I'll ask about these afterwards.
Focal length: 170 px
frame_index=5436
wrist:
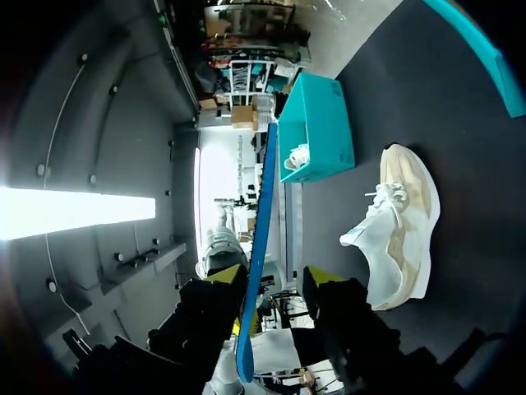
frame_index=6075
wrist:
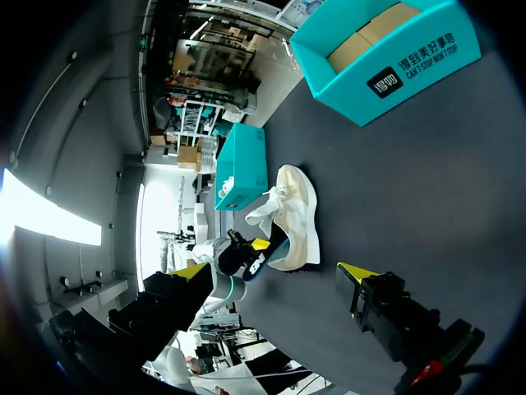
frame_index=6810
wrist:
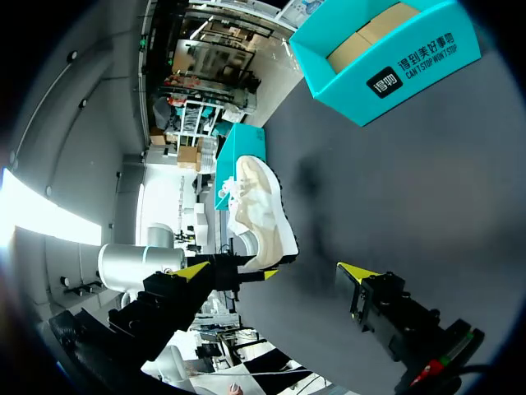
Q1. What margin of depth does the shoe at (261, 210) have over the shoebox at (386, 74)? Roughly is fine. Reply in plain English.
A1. From the viewpoint, the shoe at (261, 210) is farther than the shoebox at (386, 74) by approximately 0.2 m.

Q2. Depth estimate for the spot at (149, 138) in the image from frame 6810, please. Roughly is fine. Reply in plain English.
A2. In camera coordinates, the spot at (149, 138) in the image from frame 6810 has a depth of 4.0 m.

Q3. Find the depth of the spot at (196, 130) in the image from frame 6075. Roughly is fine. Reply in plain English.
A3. The camera's distance to the spot at (196, 130) in the image from frame 6075 comes out to 3.6 m.

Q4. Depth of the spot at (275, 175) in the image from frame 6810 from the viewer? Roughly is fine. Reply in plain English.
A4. The spot at (275, 175) in the image from frame 6810 is at a depth of 0.4 m.

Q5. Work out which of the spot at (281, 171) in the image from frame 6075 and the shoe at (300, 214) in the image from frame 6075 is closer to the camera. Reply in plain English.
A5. Depth-wise, of the spot at (281, 171) in the image from frame 6075 and the shoe at (300, 214) in the image from frame 6075, the nearer is the shoe at (300, 214) in the image from frame 6075.

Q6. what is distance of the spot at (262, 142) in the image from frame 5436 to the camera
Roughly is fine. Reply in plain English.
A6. In camera coordinates, the spot at (262, 142) in the image from frame 5436 has a depth of 3.5 m.

